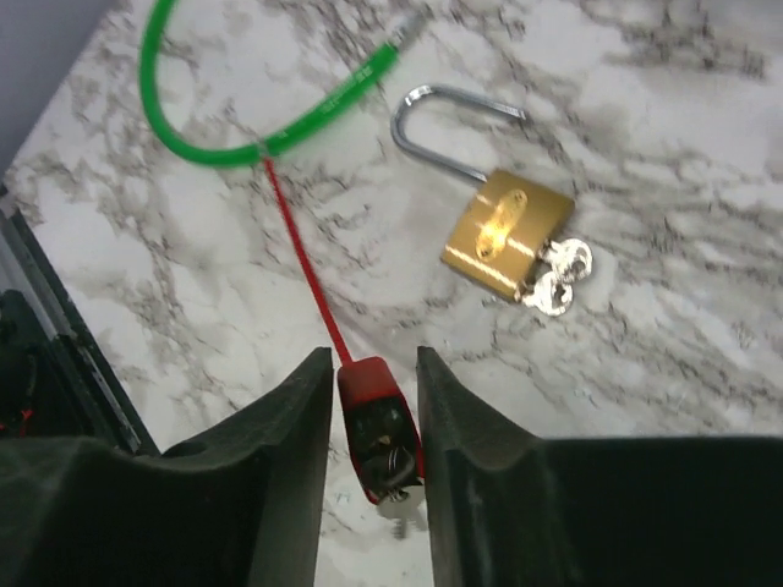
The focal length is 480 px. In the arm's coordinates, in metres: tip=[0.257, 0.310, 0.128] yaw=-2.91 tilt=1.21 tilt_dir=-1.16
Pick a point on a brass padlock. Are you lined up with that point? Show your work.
Brass padlock: pixel (498, 245)
Going straight down, the gripper lands at: (375, 359)
Gap right in the image ≈ 0.021 m
Gap up in the image ≈ 0.068 m
Image right, in the arm's axes = (cos(yaw), sin(yaw)) = (cos(-2.91), sin(-2.91)) = (-0.973, -0.230)
Image up, in the arm's axes = (-sin(yaw), cos(yaw)) = (0.230, -0.973)
Move = gap right × image right + gap up × image up = 0.021 × (-0.973, -0.230) + 0.068 × (0.230, -0.973) = (-0.005, -0.071) m
New position = tip + move = (0.257, 0.310) + (-0.005, -0.071) = (0.252, 0.239) m
Length of the move = √((-0.005)² + (-0.071)²) = 0.071 m
Lined up (within 0.02 m)? 0.071 ≥ 0.02, so no
